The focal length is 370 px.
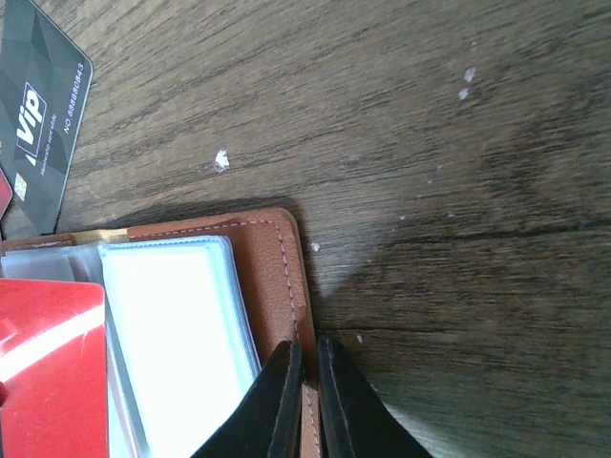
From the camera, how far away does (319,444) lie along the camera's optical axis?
0.099 m

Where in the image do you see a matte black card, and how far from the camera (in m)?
(38,124), 0.143 m

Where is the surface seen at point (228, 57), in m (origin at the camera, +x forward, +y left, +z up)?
(0.092, 0.019, 0.043)

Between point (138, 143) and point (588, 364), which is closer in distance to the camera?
point (588, 364)

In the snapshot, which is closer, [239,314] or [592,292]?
[592,292]

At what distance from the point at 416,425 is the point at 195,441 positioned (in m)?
0.074

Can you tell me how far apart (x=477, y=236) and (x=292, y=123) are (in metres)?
0.047

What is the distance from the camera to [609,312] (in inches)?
2.52

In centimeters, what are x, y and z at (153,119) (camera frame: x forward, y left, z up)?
(11.1, 4.5, 3.3)

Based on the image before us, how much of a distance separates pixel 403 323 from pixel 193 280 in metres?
0.057

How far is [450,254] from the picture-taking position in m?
0.076

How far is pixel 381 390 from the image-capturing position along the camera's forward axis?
0.300 feet

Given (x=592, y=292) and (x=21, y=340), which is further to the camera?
(x=21, y=340)

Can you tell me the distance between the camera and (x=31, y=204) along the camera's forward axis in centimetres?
16.1

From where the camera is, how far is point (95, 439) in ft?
0.432

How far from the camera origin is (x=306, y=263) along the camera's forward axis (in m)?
0.094

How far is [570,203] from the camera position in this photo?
2.50 inches

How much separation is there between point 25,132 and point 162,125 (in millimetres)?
83

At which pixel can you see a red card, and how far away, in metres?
(48, 364), 0.124 metres
